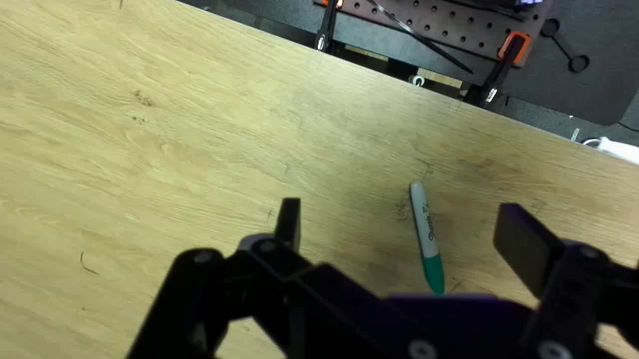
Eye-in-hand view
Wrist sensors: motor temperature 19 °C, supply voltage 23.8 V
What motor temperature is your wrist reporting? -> 19 °C
farther from camera: point (4, 152) than the pen at (424, 220)? -> yes
Give me the depth of point (223, 79). -> I'd say 41.5cm.
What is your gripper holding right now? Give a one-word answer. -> Nothing
98cm: is point (88, 40) farther than that from the camera? -> no
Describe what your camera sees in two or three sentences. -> I'm looking down at a light wooden surface with a marker that has a grey body and a green end lying on it. The dark parts of my gripper show along the bottom of the view. At the top right, beyond the edge of the wood, there are black and orange clamps and a dark plate with holes.
how much further back is point (89, 301) compared to point (364, 222) -> That's about 10.4cm.
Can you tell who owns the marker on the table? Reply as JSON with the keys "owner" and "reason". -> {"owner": null, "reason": "A photo of the marker doesn't show who it belongs to."}
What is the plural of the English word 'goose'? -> The plural of 'goose' is 'geese'.
